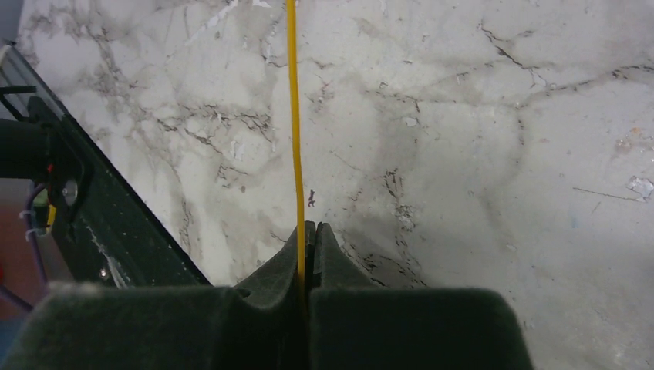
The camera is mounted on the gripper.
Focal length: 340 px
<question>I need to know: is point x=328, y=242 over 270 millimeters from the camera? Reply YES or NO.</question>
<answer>NO</answer>
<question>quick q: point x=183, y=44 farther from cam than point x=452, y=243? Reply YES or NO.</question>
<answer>YES</answer>
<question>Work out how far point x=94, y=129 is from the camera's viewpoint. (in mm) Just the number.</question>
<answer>333</answer>
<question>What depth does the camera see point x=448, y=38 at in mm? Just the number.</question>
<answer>142</answer>
